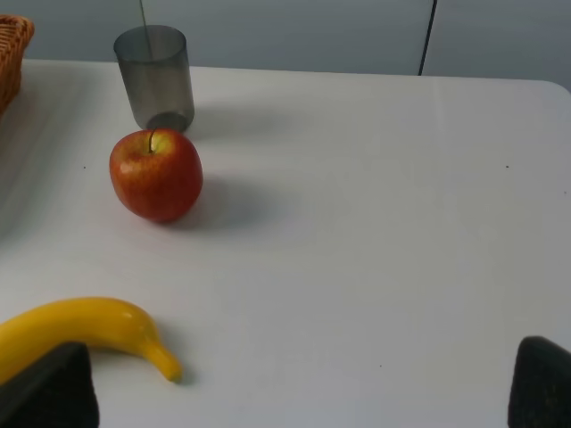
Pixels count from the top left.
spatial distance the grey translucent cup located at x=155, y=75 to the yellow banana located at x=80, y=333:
25.6 centimetres
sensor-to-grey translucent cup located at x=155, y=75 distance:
52.0 centimetres
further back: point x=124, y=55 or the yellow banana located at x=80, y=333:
Point x=124, y=55
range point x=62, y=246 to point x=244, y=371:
19.7 centimetres
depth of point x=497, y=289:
45.4 centimetres
